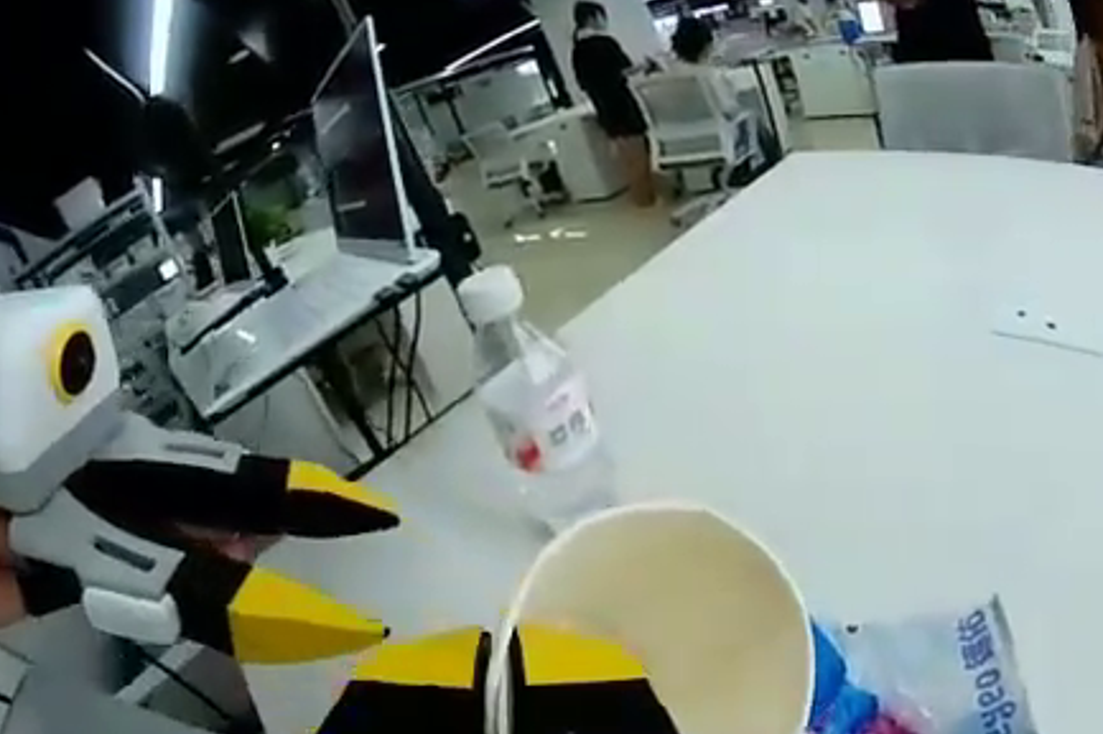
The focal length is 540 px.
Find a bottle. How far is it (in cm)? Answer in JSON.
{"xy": [536, 409], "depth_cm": 28.4}
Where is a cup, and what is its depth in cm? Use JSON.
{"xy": [691, 618], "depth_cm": 11.5}
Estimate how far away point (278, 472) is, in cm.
20.3
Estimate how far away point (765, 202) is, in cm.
71.9
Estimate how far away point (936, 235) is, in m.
0.439
